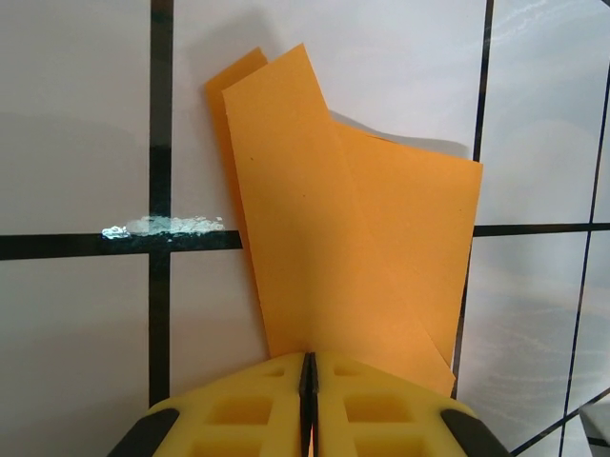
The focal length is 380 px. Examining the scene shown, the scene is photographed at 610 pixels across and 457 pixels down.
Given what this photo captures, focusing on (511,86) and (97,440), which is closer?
(97,440)

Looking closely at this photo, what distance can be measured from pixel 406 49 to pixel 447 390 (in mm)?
108

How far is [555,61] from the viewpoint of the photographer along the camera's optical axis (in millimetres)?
145

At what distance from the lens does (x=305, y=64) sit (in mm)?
79

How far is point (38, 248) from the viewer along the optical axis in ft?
0.200

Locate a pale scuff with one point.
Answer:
[162, 227]

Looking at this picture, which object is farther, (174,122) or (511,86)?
(511,86)

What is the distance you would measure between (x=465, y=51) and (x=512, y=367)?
12.4 cm

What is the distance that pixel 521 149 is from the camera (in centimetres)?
13.9

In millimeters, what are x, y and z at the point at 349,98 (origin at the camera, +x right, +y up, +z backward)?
(11, 32, -92)

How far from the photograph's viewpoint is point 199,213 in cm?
7.5

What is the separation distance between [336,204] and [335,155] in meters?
0.011

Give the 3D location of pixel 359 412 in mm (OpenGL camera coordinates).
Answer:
(11, -35, -72)

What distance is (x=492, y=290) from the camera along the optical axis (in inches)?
5.47

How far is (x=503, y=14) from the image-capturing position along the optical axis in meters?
0.123

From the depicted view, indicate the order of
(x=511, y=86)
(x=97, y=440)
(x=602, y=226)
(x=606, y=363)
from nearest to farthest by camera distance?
(x=97, y=440) → (x=511, y=86) → (x=602, y=226) → (x=606, y=363)

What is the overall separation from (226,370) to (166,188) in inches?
1.62

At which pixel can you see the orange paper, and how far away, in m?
[353,238], 0.093 m

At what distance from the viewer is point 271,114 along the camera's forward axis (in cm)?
7.7
